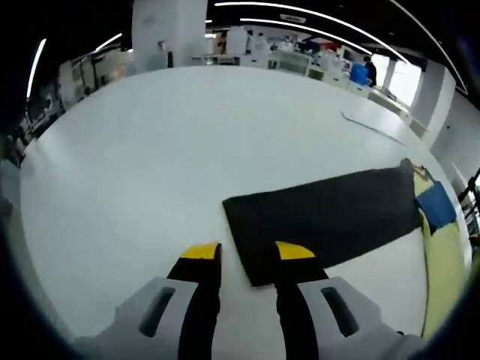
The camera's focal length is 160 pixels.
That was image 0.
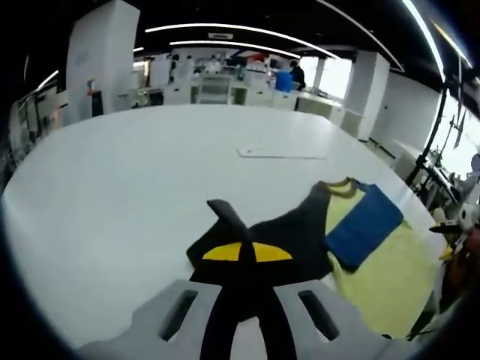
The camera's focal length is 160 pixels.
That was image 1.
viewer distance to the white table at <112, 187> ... 25.9 cm
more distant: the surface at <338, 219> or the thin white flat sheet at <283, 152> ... The thin white flat sheet at <283, 152>
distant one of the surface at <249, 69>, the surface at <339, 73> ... The surface at <249, 69>
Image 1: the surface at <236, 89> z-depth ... 214.0 cm
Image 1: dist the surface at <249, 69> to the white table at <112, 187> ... 622.4 cm
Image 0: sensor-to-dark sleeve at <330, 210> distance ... 15.6 cm
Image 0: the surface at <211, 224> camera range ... 14.2 cm
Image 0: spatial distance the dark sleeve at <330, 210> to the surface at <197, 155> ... 17.9 cm
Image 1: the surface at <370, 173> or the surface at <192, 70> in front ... The surface at <370, 173>
